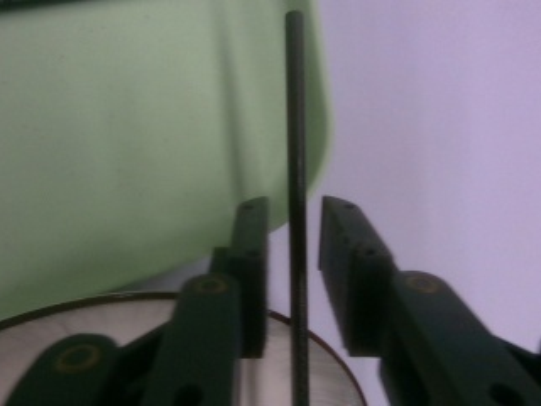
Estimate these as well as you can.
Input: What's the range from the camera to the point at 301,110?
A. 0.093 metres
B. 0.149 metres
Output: A
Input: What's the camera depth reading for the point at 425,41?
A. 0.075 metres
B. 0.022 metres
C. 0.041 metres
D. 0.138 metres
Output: D
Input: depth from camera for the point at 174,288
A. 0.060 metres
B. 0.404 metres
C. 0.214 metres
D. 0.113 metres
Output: D
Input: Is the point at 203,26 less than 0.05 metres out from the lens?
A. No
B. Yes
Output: A
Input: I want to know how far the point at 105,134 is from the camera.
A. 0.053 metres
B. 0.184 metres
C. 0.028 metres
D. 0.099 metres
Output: D
